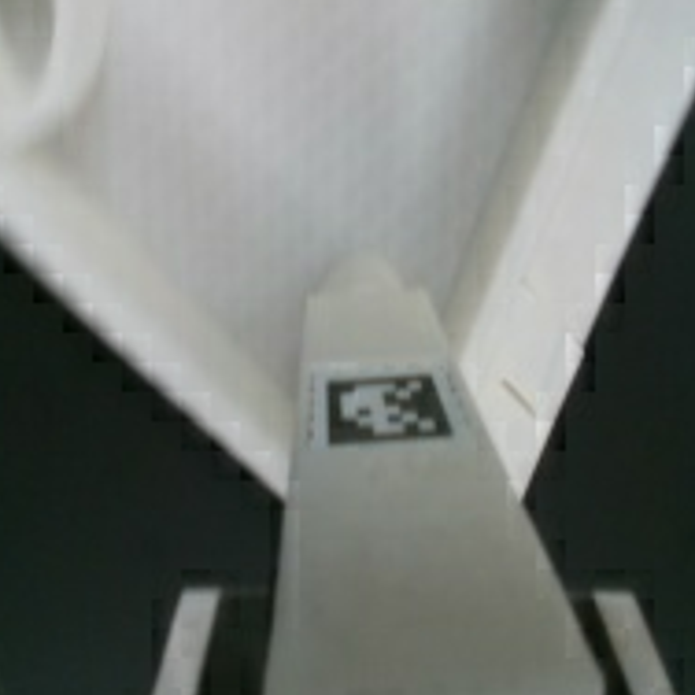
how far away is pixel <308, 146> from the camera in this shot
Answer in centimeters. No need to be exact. 17 cm.
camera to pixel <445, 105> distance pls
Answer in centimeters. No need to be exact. 17 cm.
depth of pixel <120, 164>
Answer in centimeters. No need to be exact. 17 cm.
